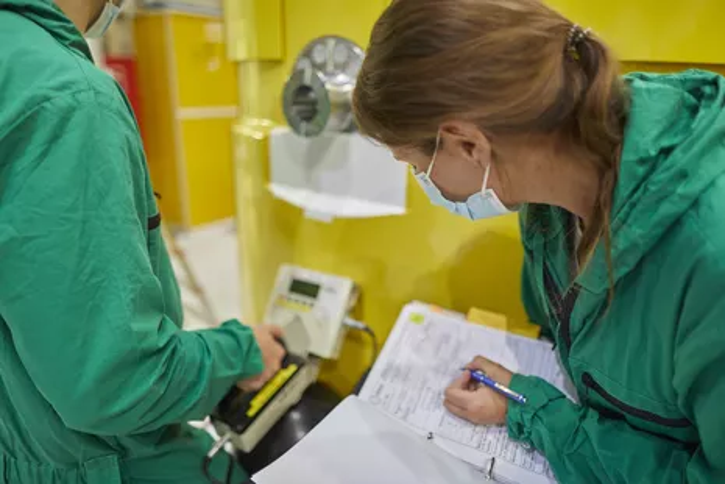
Question: Please report the distance between the lens and the blue surgical mask @ (473, 202). No need to be exact.
Answer: about 37 inches

